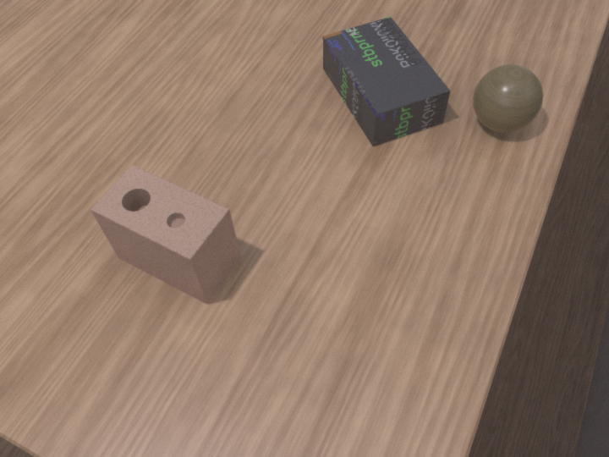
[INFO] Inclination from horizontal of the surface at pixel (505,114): 76°
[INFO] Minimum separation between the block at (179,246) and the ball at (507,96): 0.234 meters
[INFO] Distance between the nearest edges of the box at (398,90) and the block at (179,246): 0.155 meters
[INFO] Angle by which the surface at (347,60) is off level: 1°
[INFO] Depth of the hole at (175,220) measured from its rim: 0.007 meters
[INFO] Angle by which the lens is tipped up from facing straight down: 34°
